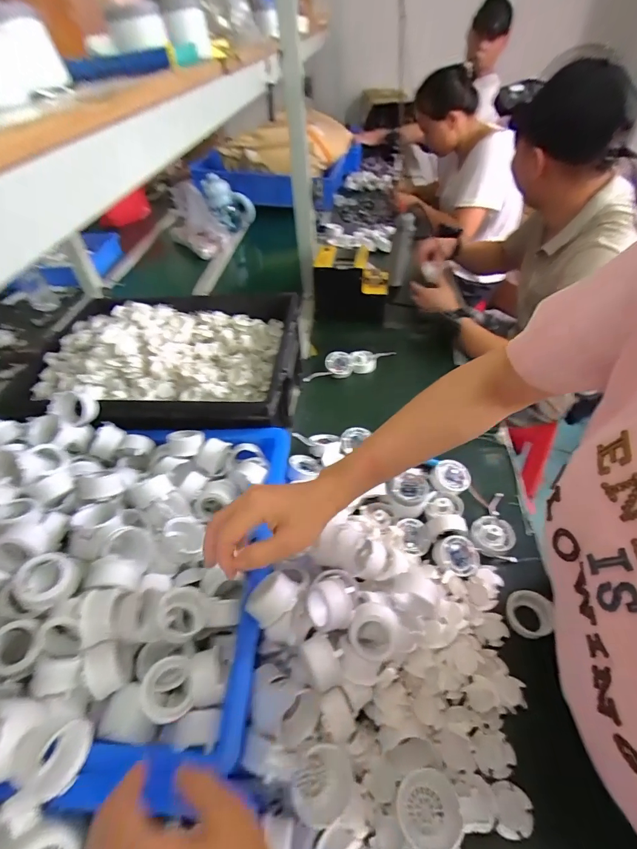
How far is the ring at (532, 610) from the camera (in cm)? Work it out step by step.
Edges: (529, 590), (529, 639)
Real size ~ 6.3 cm
Apparent size = 639 - 590 = 49 px
Focal length ~ 400 px
Distance = focal length * real size / apparent size = 400 * 6.3 / 49 = 51.4 cm
